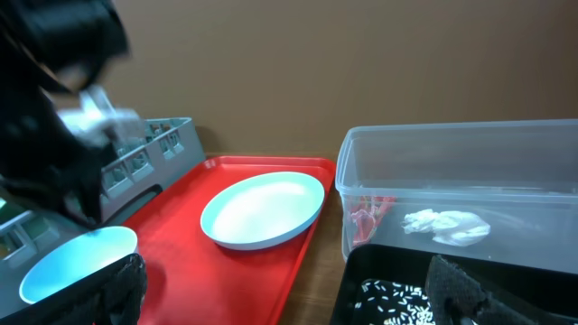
How far laterally do the gripper fingers have to travel to be aligned with the plate near x=265, y=208? [centimetres] Tell me briefly.
Close to 3.4 cm to the left.
From this vantage point, how far off is the plate near x=265, y=208? [centimetres] Tell me briefly.
Looks like 46.1 cm.
